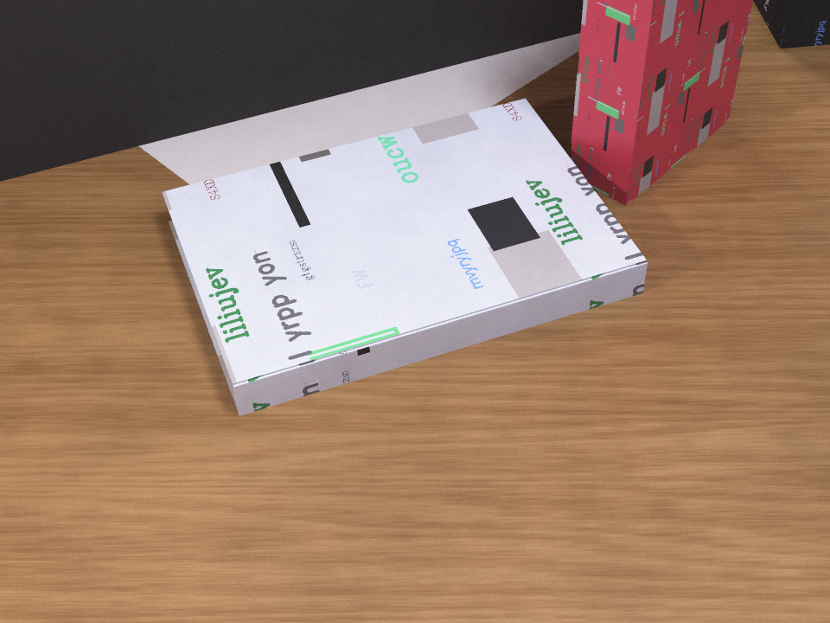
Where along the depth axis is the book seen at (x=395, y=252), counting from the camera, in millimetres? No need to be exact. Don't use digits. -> Five hundred fifty-six millimetres
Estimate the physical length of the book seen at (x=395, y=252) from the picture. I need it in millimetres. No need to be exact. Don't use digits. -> One hundred ninety-three millimetres
